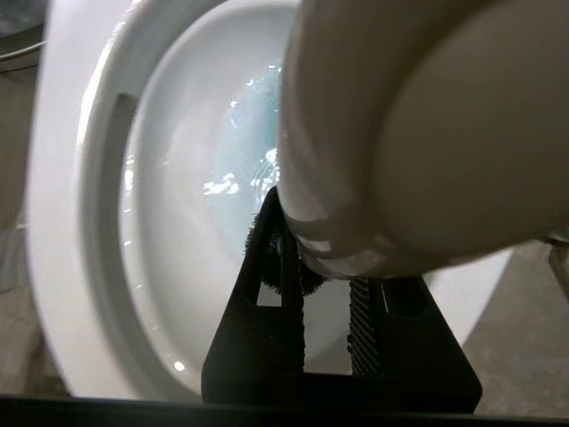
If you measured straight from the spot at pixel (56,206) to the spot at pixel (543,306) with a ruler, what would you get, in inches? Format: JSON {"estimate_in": 28.8}
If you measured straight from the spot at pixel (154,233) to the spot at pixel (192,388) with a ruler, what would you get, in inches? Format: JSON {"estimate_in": 5.8}
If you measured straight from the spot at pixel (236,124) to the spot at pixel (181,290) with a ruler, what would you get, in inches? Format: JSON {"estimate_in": 7.3}
